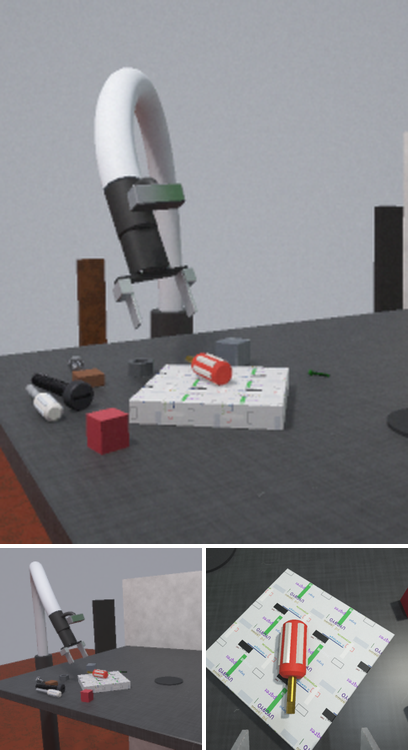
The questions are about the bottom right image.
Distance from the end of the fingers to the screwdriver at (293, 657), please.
About 7 cm.
